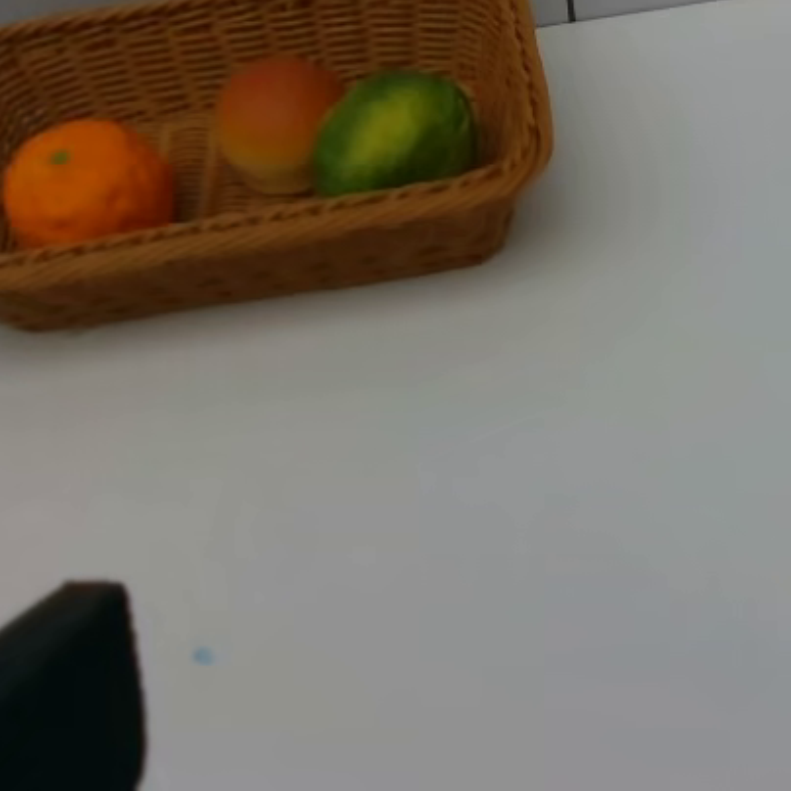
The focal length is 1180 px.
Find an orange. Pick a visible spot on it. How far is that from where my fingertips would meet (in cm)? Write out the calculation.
Where the fingertips would meet: at (588, 633), depth ≈ 12.0 cm
Orange: at (85, 179), depth ≈ 50.6 cm
Ahead = object depth - fingertip depth = 50.6 - 12.0 = 38.6 cm
Right of the fingertips ≈ -19.9 cm
Down from the fingertips ≈ -9.5 cm
Straight-line distance = √(ahead² + right² + down²) = √(38.6² + (-19.9)² + (-9.5)²) = 44.5 cm
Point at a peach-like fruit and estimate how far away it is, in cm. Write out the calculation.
Pixel: (273, 116)
Edge pixels: (249, 174), (295, 58)
Apparent span = √((295 - 249)² + (174 - 58)²) = 125 px
Real span ≈ 6.0 cm
Distance from the camera = focal length × real span / apparent span = 1180 × 6.0 / 125 = 56.6 cm
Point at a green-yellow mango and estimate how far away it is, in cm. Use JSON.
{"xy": [392, 134], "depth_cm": 50.2}
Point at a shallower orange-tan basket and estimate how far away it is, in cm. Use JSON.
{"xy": [214, 253], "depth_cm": 47.6}
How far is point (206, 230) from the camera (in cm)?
47.8
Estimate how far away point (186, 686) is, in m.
0.416
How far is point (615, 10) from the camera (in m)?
0.667
